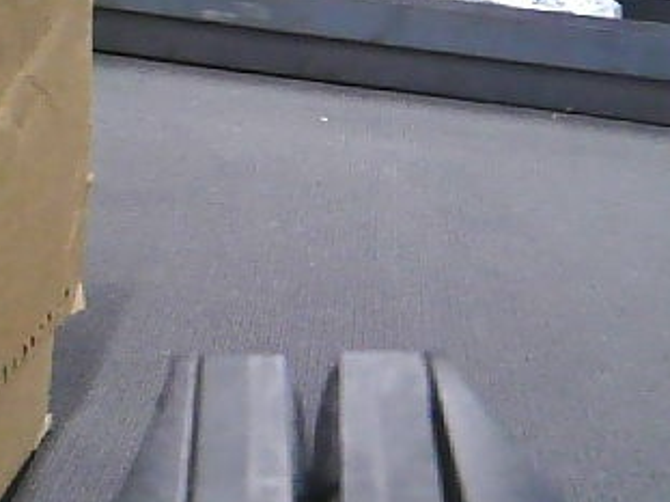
<question>Estimate how far from the lens the surface at (384,431) is. Tell me briefly.</question>
<answer>It's about 9.7 centimetres away.</answer>
<question>Give me the depth of the raised dark ledge near (524,46). Tell me briefly.</question>
<answer>Somewhere near 95.1 centimetres.</answer>
<question>Estimate how far from the lens the surface at (70,287) is. Tell me briefly.</question>
<answer>The surface at (70,287) sits about 39.0 centimetres away.</answer>
<question>I need the depth offset of the surface at (242,35) relative to the surface at (365,498), please. Tell me briefly.</question>
<answer>The surface at (242,35) sits 85.9 centimetres further back.</answer>
<question>Answer this for the image: the surface at (330,251) closer to the camera than the surface at (16,216)?</question>
<answer>No.</answer>
